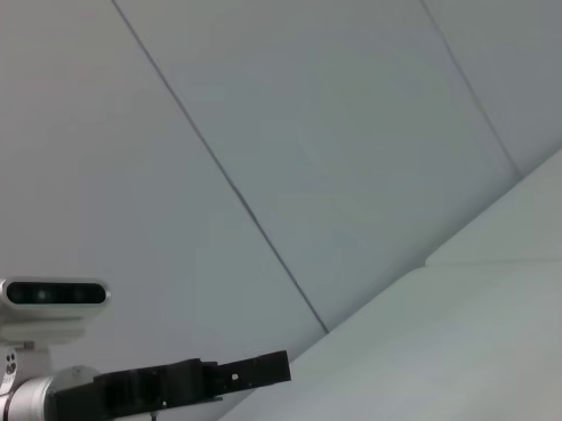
### The surface at (466, 153) and the surface at (418, 288): which is further from the camera?
A. the surface at (466, 153) B. the surface at (418, 288)
A

### The surface at (338, 209) to the surface at (466, 153), how far?
A. 14.7 cm B. 22.6 cm
B

### Less than 50 cm from the camera: is that where the surface at (527, 209) is?
A. No B. Yes
A

### What's the distance from my viewpoint to the surface at (338, 209)?
A. 98.0 cm B. 156.6 cm
A

### Check whether the distance from the camera to the surface at (346, 164) exceeds 200 cm.
A. Yes B. No
B

### is the surface at (387, 112) further away than 41 cm from cam
A. Yes B. No
A

### How far would I have to move to get from the surface at (527, 209) to the surface at (418, 288) in a straight line?
A. 25.9 cm B. 12.6 cm C. 18.0 cm
C

### Need depth of the surface at (146, 0) from the camera.
A. 90.1 cm B. 18.9 cm C. 41.3 cm
A

